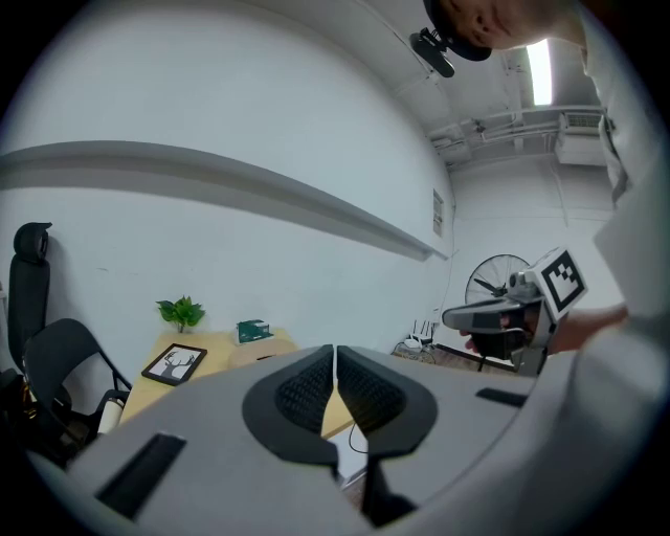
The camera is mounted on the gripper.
### Which one's nearer, the box @ (x=260, y=352) or the surface at (x=389, y=169)? Answer 'n/a' if you can't see it.
The box @ (x=260, y=352).

